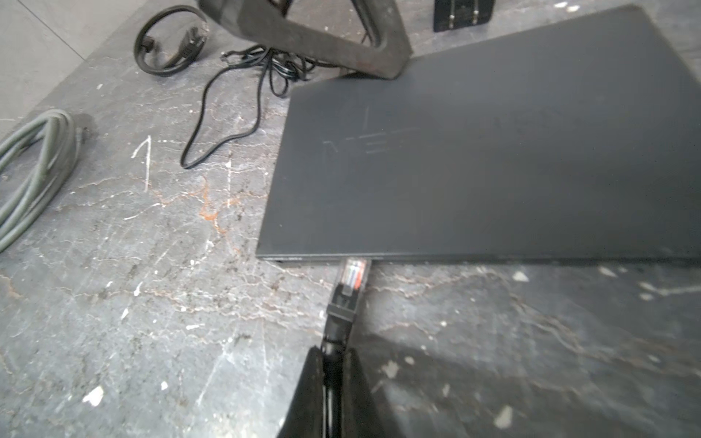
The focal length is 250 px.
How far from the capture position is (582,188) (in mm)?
78

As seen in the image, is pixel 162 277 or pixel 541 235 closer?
pixel 541 235

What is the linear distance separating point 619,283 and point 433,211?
0.067m

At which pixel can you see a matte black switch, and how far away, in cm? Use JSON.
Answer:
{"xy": [493, 171], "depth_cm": 9.1}

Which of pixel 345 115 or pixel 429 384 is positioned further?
pixel 345 115

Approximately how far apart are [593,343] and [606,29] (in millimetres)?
110

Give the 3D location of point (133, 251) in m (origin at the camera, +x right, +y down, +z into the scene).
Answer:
(-0.138, 0.020, 0.169)

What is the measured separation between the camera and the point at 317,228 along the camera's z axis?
0.342ft

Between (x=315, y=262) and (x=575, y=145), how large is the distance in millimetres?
110

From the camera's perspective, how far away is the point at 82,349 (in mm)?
146

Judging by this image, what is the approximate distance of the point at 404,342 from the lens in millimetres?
97

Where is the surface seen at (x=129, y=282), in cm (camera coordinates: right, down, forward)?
(-13.2, 3.8, 15.7)

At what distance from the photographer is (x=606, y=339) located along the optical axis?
81 millimetres

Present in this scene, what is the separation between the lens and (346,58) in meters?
0.112

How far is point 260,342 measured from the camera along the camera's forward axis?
114 millimetres

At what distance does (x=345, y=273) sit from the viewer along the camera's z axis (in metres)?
0.095

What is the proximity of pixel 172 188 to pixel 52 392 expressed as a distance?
5.06 inches
